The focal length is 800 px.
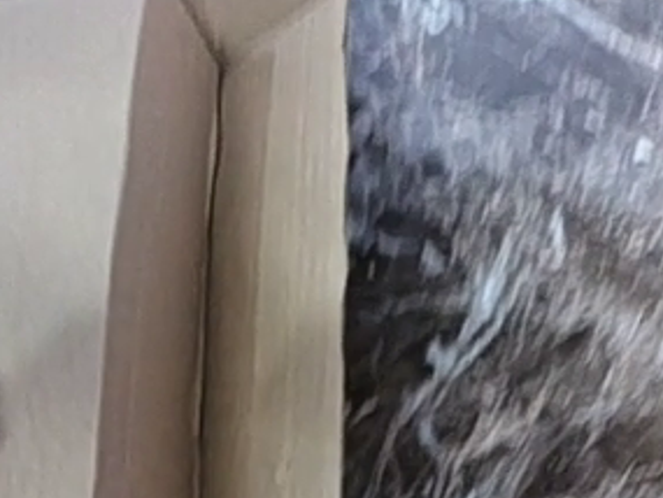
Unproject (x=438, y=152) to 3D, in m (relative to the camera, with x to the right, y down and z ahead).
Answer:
(0.027, -0.024, 0.197)

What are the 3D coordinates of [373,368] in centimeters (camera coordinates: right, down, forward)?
(1.0, 2.7, 18.0)

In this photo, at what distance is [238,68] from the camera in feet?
0.645

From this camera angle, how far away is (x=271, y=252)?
6.94 inches

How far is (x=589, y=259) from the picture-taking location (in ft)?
0.587

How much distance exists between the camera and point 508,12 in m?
0.210

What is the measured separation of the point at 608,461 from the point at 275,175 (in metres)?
0.098

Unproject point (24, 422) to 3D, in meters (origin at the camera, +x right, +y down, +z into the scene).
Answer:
(-0.055, 0.030, 0.134)

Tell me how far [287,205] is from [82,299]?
0.179ft

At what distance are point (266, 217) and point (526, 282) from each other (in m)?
0.061

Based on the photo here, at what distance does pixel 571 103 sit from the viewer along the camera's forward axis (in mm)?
196

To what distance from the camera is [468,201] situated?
191 mm

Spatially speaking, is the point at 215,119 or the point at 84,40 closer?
the point at 84,40

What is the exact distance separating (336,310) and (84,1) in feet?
0.296

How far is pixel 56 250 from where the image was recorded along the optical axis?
0.482ft

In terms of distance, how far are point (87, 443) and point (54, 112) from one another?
0.236ft

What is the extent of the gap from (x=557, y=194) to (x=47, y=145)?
0.382ft

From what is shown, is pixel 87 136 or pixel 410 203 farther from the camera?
pixel 410 203

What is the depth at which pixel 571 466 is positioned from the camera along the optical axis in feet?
0.532

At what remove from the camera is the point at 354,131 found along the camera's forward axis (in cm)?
20.5
